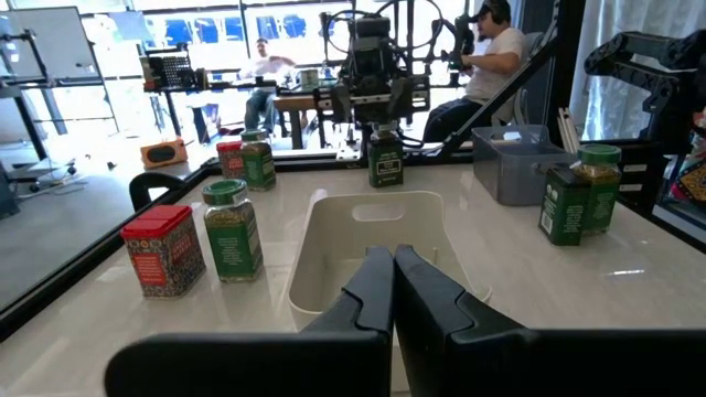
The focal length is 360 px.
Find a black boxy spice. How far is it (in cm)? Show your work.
Pixel: (567, 188)
Edges: (557, 244), (570, 170)
Apparent size = √((570 − 557)² + (244 − 170)²) = 75 px
True size ≈ 9.4 cm
Distance = focal length × true size / apparent size = 360 × 9.4 / 75 = 45.1 cm
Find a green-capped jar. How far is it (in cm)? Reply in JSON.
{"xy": [228, 218], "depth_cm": 37.3}
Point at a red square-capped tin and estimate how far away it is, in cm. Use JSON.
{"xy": [160, 236], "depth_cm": 36.3}
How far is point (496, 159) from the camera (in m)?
0.552
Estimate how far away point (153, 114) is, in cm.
328.7
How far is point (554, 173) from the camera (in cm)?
44.4
